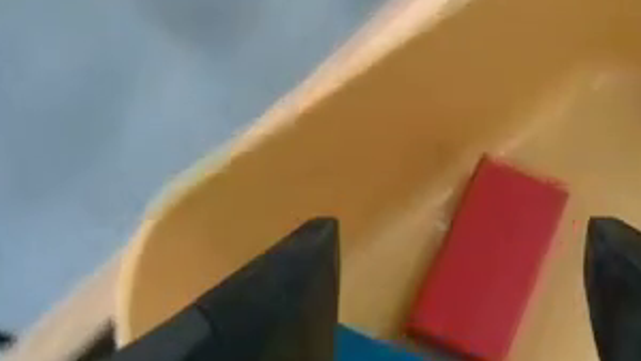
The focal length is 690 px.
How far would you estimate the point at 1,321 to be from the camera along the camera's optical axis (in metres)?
1.163

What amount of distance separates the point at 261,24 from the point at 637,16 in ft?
3.777

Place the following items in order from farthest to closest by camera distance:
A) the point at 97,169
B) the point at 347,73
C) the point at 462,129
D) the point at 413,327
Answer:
1. the point at 97,169
2. the point at 462,129
3. the point at 413,327
4. the point at 347,73

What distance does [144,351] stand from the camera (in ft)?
0.224

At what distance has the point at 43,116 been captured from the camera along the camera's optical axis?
1297 mm

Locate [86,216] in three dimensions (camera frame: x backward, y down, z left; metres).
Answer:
(-1.213, 0.058, 0.384)

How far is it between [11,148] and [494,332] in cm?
123.5

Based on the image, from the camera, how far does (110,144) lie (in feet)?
4.139

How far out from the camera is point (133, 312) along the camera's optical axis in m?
0.142

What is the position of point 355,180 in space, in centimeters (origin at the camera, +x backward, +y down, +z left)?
(-20.4, 0.0, -1.1)

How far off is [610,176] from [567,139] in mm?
18

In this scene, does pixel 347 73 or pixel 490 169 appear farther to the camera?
pixel 490 169

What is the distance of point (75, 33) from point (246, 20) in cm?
32.5

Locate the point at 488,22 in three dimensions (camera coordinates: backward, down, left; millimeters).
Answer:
(-180, -43, -45)

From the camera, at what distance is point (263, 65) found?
128.6 cm

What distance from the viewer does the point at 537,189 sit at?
0.208 m

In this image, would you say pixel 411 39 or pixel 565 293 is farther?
pixel 565 293

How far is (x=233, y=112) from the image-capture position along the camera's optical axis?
4.129 feet

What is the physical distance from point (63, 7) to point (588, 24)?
52.72 inches

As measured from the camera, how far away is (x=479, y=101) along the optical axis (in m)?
0.216

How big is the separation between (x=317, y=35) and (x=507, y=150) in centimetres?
110.5

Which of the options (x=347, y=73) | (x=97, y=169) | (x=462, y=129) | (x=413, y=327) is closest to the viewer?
(x=347, y=73)

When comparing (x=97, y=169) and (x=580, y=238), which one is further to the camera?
(x=97, y=169)
